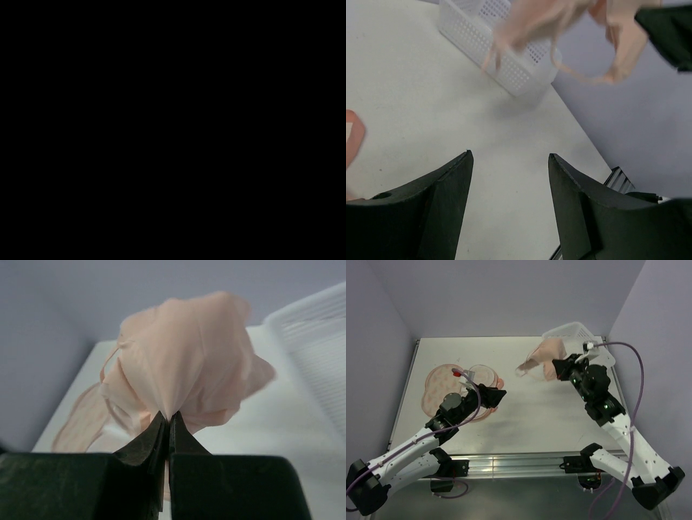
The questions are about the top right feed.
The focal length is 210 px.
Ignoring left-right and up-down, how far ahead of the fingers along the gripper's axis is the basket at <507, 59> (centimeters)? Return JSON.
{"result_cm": 37.3}

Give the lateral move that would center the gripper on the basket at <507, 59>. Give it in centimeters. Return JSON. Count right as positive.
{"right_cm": -2.4}

